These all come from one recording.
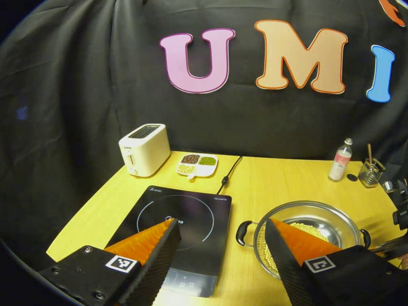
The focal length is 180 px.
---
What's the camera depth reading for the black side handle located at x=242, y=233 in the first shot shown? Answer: 317mm
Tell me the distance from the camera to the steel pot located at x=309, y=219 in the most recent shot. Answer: 356mm
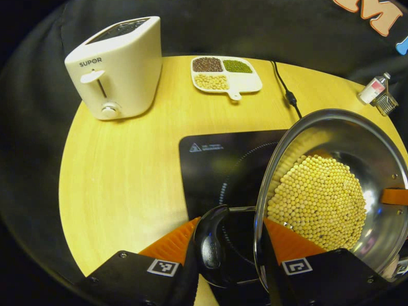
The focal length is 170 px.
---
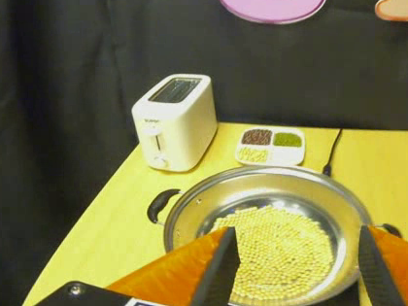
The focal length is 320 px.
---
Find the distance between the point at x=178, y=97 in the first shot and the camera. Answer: 661mm
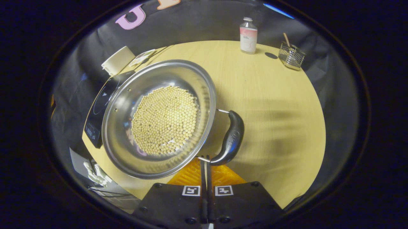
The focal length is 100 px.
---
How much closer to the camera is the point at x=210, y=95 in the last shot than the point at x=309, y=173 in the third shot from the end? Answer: 25mm
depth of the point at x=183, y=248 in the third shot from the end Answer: 91mm
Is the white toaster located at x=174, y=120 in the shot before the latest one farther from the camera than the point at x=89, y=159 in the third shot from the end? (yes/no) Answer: Yes
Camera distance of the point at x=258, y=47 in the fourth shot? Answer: 329mm
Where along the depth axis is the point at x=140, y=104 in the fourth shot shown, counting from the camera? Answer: 251mm
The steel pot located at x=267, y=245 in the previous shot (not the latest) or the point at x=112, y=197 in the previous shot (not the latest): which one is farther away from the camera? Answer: The point at x=112, y=197 in the previous shot (not the latest)
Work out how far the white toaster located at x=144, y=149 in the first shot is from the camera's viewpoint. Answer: 579mm
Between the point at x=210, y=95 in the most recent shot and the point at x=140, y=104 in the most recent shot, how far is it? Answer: 218mm
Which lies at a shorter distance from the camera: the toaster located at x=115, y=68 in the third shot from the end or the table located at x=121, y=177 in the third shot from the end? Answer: The toaster
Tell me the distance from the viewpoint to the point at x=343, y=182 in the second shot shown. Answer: 165mm
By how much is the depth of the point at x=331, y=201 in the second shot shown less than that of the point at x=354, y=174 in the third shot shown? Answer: 429mm
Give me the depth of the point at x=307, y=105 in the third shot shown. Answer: 720mm
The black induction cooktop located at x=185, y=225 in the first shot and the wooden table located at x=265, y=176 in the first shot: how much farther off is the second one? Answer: 227mm
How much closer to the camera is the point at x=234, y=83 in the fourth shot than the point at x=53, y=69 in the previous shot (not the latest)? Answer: 503mm
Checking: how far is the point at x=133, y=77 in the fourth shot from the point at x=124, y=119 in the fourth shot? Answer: 135mm
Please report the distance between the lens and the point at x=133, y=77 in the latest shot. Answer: 211mm
